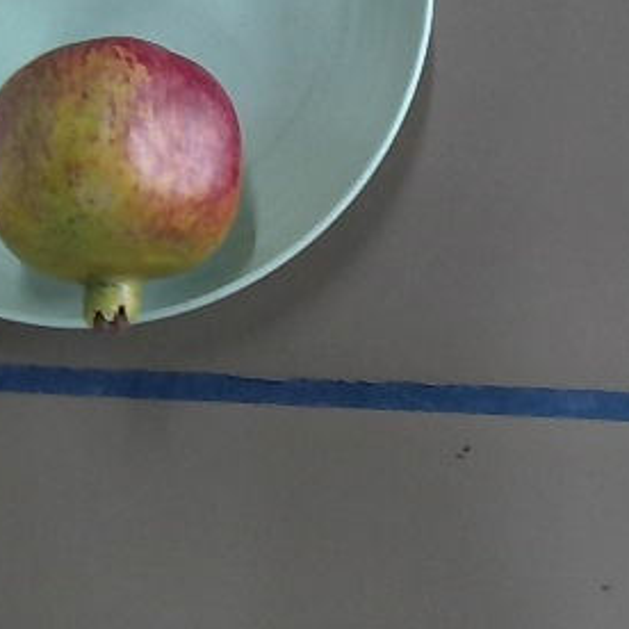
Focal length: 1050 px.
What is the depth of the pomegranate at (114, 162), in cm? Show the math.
True span ≈ 7.8 cm
Opposite edges: (12, 251), (214, 77)
Span in pixels = sqrt((214 - 12)^2 + (251 - 77)^2) = 267 px
Distance = focal length * true span / span in pixels = 1050 * 7.8 / 267 = 30.7 cm
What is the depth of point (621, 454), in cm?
35.5
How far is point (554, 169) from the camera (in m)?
0.364
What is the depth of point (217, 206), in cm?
31.3
